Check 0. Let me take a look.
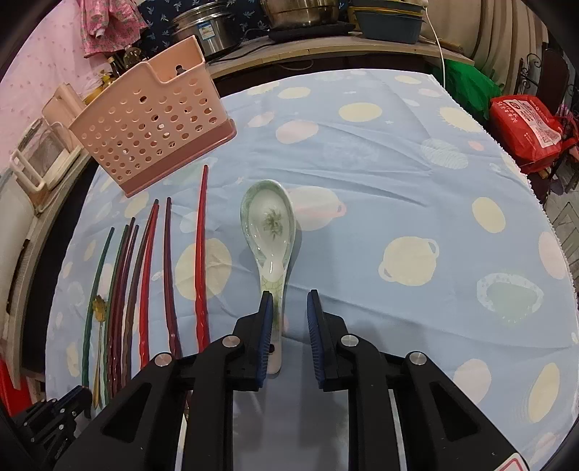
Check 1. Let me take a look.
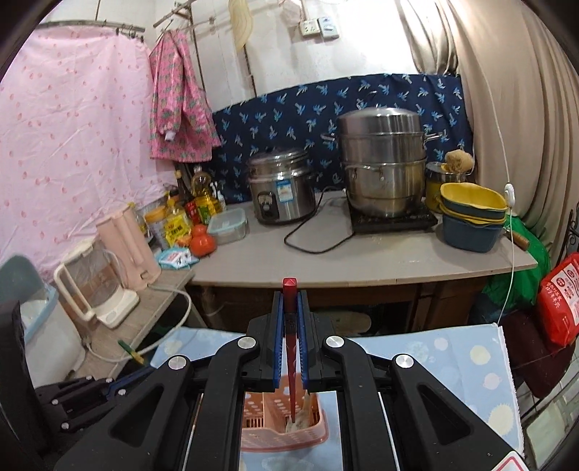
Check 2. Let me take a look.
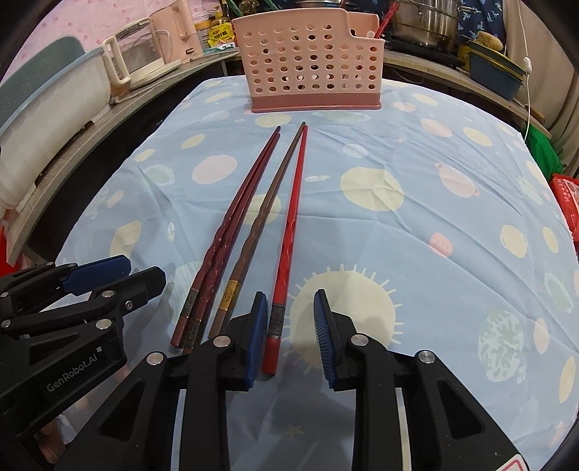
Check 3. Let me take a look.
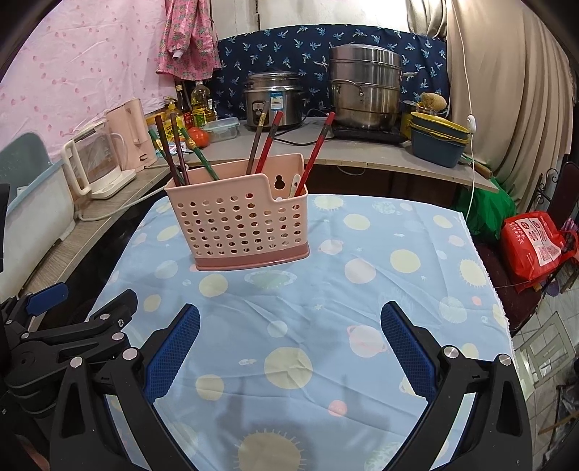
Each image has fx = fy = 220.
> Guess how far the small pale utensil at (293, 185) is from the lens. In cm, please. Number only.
32.2
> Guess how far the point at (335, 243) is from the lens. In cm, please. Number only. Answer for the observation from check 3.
36.2
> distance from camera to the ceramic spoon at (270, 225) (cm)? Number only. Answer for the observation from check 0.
13.9
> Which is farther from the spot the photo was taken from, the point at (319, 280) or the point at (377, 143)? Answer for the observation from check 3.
point at (377, 143)
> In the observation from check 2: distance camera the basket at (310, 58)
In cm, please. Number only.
20.3
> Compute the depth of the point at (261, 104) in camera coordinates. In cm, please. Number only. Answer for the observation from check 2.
26.5
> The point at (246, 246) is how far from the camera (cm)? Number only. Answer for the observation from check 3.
31.3
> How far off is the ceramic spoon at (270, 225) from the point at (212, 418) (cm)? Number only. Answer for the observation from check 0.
11.2
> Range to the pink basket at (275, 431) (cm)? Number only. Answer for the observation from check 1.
16.8
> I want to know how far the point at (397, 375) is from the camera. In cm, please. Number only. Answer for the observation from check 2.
6.3
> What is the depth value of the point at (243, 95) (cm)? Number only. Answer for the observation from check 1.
93.4
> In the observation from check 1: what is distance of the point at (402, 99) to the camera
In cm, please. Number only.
70.5
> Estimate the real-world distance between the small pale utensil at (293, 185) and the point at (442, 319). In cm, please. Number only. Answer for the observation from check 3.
28.5
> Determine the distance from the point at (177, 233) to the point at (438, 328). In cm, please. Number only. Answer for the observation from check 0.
21.1
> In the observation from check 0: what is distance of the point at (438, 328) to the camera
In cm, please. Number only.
10.1
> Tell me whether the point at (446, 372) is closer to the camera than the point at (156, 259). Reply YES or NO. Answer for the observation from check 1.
YES
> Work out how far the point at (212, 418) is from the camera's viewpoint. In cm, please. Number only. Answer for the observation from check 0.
4.3
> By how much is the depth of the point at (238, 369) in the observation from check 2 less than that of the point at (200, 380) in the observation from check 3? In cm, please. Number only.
13.8
